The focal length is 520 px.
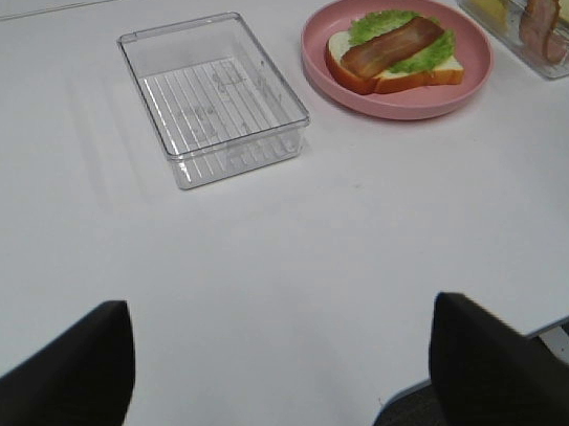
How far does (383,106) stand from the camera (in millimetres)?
512

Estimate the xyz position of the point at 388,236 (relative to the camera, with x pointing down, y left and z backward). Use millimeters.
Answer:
(20, -89, -444)

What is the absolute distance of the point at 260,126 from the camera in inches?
20.51

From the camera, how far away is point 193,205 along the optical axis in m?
0.46

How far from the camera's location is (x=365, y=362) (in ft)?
1.23

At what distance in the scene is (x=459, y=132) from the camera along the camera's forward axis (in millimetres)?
528

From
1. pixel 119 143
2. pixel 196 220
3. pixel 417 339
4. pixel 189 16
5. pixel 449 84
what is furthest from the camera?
pixel 189 16

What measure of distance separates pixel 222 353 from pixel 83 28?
0.44 meters

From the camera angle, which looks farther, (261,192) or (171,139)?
(171,139)

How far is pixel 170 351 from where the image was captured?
0.37m

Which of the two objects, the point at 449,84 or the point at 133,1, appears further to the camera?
the point at 133,1

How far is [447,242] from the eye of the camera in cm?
44.2

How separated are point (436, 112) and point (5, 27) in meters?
0.50

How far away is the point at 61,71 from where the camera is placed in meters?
0.56

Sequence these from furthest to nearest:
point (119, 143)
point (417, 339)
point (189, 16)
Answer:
1. point (189, 16)
2. point (119, 143)
3. point (417, 339)

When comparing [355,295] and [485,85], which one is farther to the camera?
[485,85]

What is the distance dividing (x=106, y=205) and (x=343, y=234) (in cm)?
20.7

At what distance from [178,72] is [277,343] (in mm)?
335

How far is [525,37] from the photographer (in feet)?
1.95

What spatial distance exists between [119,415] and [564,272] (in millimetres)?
412

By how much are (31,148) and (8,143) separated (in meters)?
0.02

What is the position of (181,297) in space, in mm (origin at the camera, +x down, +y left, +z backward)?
(65, 79, -399)

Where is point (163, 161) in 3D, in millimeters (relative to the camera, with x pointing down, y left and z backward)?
(-49, 114, -486)
